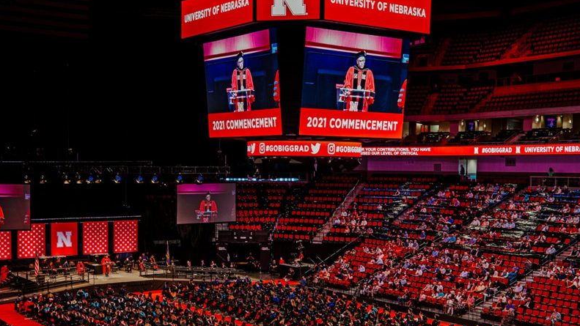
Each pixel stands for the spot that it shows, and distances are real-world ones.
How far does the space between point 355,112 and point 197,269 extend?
17675 millimetres

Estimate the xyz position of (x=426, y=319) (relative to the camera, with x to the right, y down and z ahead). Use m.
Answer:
(5.20, 5.97, 24.95)

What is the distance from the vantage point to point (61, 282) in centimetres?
3521

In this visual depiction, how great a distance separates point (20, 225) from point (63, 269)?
363cm

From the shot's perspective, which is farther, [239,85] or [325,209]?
[325,209]

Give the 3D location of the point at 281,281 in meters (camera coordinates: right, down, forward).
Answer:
(-0.47, 6.83, 37.22)

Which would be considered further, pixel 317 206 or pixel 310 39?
pixel 317 206

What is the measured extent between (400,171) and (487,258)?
55.6ft

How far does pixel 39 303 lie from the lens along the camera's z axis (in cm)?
2825

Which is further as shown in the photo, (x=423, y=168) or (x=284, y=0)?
(x=423, y=168)

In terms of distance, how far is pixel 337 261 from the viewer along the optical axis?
120 ft

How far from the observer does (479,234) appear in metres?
34.2

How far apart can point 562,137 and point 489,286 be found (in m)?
14.3

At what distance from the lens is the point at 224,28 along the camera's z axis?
2566cm

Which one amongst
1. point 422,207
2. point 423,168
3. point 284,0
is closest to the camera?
point 284,0

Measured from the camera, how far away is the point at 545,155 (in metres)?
41.7

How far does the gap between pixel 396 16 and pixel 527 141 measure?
18.3m

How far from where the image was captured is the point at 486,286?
29340 millimetres

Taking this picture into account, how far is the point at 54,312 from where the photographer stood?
26.7 m

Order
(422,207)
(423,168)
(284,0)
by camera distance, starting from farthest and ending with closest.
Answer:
(423,168), (422,207), (284,0)

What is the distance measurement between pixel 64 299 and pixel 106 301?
8.75 ft

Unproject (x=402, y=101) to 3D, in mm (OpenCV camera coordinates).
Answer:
(4604, -2512, 26960)

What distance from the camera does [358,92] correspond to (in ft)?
84.3
